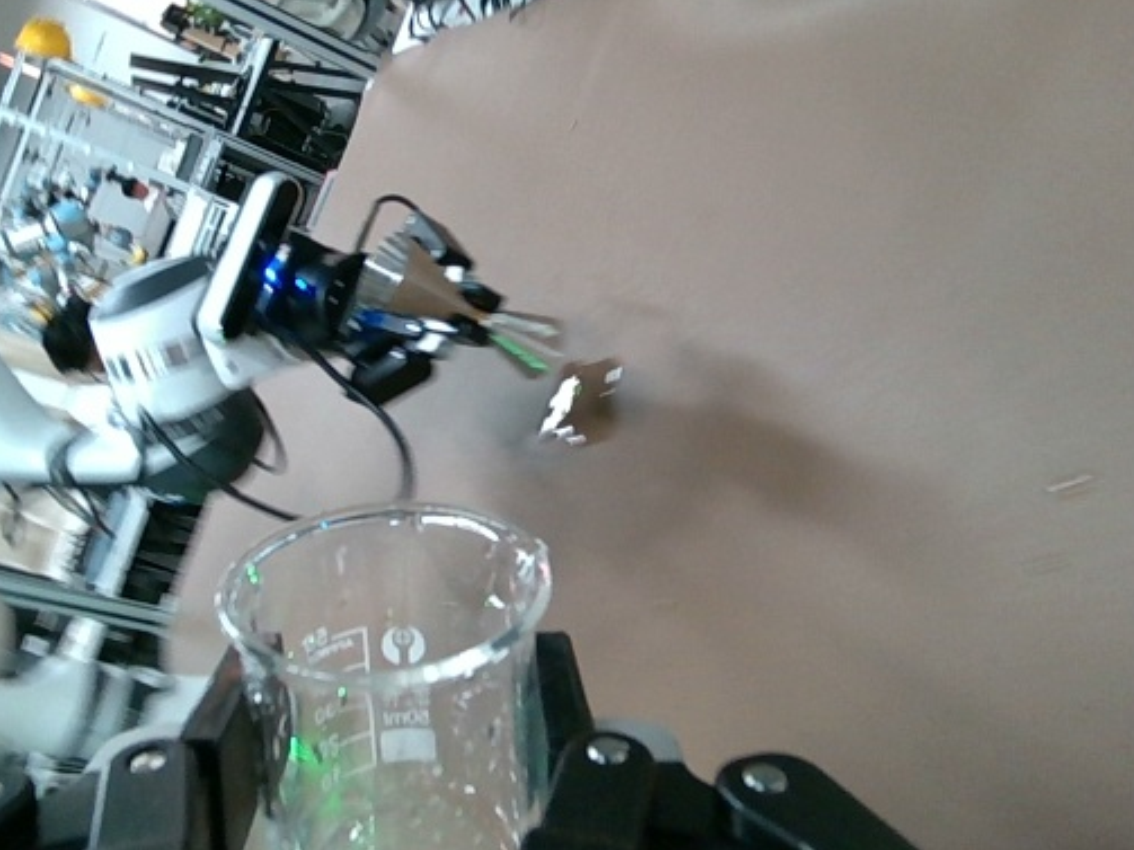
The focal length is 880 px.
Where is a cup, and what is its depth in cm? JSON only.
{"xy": [377, 625], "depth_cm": 16.0}
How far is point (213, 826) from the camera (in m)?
0.121
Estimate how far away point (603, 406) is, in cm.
62.8
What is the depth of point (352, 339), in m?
0.502
